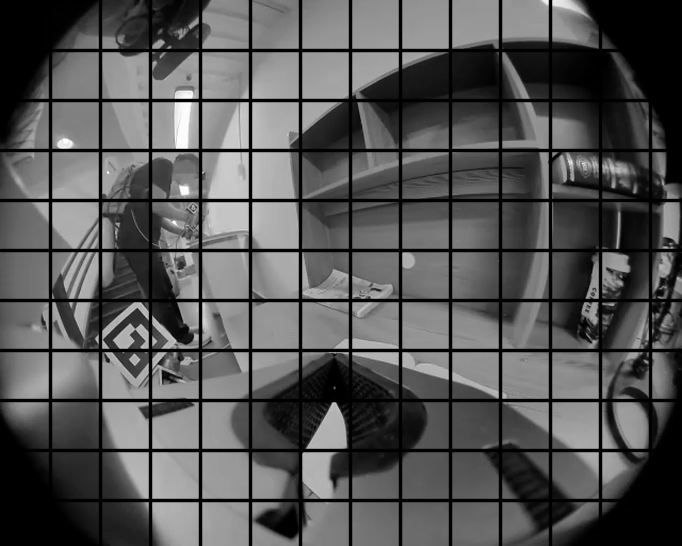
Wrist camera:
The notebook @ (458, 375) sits 7.2 in from the camera.
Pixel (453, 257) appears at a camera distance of 13.7 in.
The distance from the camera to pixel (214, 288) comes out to 37.5 in.
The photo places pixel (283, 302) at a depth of 21.0 in.
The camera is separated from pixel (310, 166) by 20.5 in.
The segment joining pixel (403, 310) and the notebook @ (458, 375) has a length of 8.5 in.
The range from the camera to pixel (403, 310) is 15.4 in.
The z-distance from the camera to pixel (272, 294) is 52.2 in.
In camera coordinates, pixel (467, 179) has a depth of 10.1 in.
